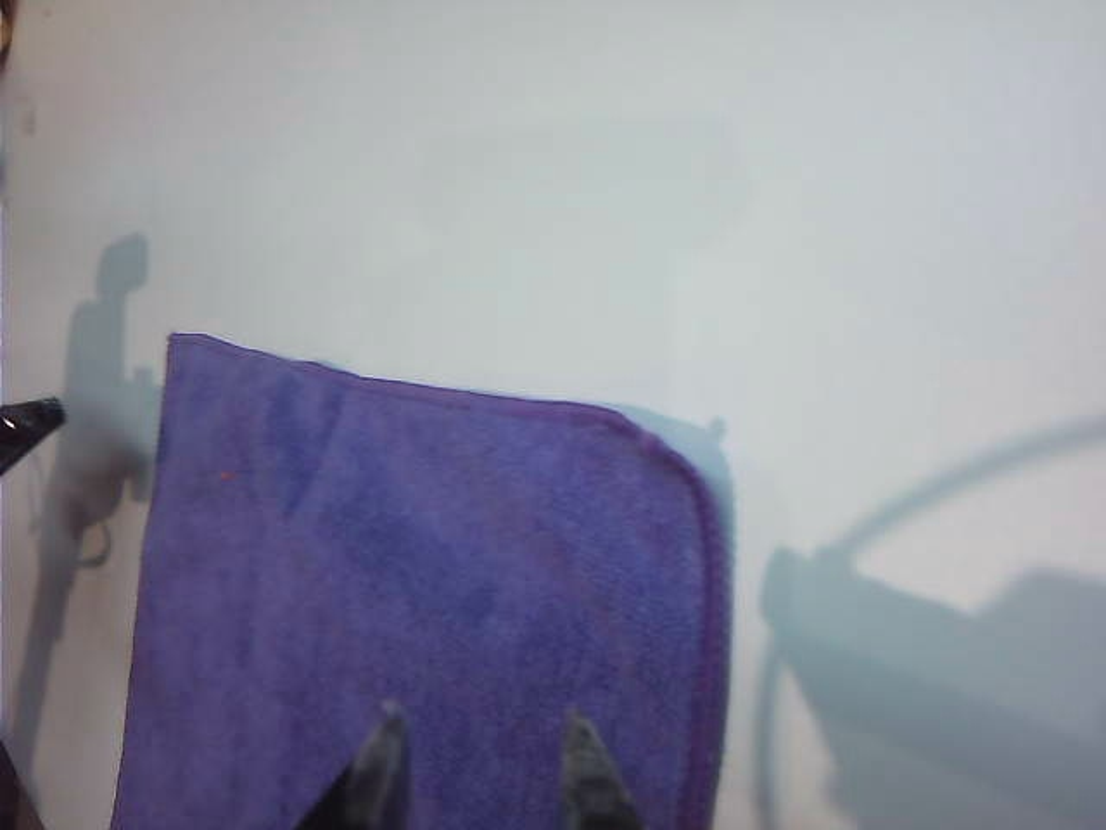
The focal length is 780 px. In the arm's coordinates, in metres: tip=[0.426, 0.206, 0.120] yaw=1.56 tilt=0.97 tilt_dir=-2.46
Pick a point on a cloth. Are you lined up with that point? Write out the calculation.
Cloth: at (493, 562)
Going straight down, the gripper lands at: (791, 654)
Gap right in the picture: about -0.075 m
Gap up in the picture: about 0.014 m
Picture right, in the arm's axes = (cos(yaw), sin(yaw)) = (cos(1.56), sin(1.56)) = (0.011, 1.000)
Picture up, in the arm's axes = (-sin(yaw), cos(yaw)) = (-1.000, 0.011)
Move = gap right * picture right + gap up * picture up = -0.075 * (0.011, 1.000) + 0.014 * (-1.000, 0.011) = (-0.015, -0.075) m
New position = tip + move = (0.426, 0.206) + (-0.015, -0.075) = (0.411, 0.131) m
Distance to move = sqrt((-0.015)^2 + (-0.075)^2) = 0.076 m
Lined up (within 0.02 m)? 0.076 >= 0.02, so no
